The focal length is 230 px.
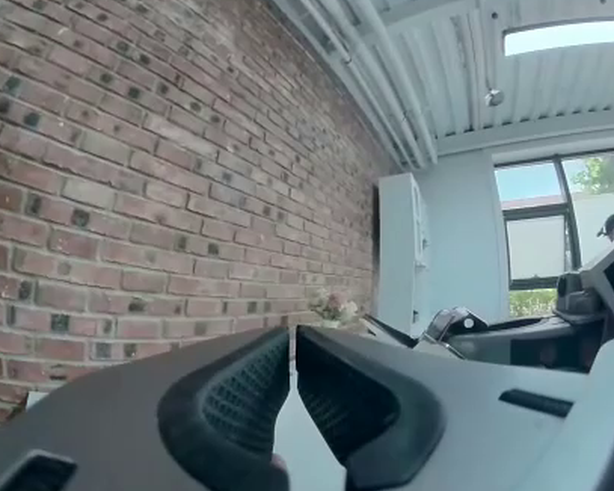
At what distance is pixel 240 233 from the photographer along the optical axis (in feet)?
2.515

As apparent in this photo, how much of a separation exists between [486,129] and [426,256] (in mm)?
1924

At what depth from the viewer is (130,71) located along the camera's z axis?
0.417m

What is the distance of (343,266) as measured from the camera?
1373mm

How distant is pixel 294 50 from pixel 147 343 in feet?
5.064

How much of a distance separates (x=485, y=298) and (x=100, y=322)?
10.152 feet

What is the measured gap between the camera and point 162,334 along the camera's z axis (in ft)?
1.779

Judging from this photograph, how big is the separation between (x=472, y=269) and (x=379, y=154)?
1692 mm

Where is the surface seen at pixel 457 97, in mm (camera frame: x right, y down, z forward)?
(1682, -1549, 1934)

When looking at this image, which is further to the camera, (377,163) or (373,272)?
(377,163)

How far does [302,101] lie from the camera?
3.568 feet

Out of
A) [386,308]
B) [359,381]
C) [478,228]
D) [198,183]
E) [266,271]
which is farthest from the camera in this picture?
[478,228]

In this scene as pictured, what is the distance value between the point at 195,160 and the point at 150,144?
14.6cm

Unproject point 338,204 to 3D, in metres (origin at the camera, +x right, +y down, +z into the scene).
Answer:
(0.193, -0.244, 1.354)

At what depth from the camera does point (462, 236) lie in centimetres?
244.0

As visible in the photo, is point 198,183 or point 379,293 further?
point 379,293

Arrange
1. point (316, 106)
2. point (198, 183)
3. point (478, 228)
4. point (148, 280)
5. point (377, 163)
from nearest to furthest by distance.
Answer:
point (148, 280) < point (198, 183) < point (316, 106) < point (377, 163) < point (478, 228)

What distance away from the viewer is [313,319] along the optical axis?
111.4 cm

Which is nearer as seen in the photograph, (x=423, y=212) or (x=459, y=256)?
(x=423, y=212)

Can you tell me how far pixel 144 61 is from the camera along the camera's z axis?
440 millimetres

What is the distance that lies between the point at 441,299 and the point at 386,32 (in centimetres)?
263.8

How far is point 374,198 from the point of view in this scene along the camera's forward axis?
6.177 ft

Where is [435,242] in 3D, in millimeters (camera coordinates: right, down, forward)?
(1547, -9, 2588)
